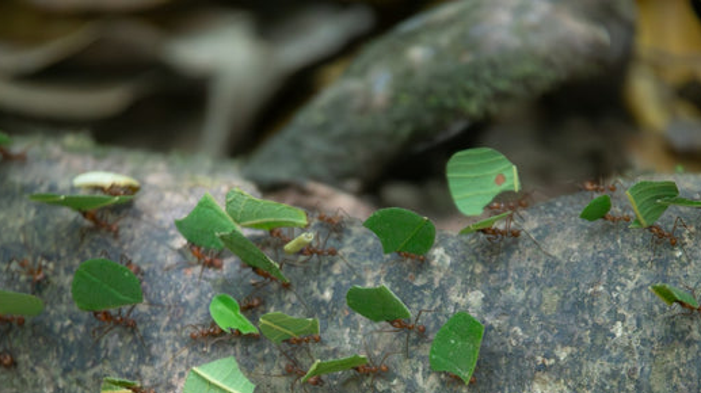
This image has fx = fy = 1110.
### what depth is pixel x=353, y=114 at
Approximately 10.9 in.

### Give me the range from the camera to the oval leaf piece at x=262, y=212.
Approximately 8.5 in.

### What is the distance between the oval leaf piece at x=262, y=212 and pixel x=304, y=275, measured point to point?
Approximately 0.6 in.

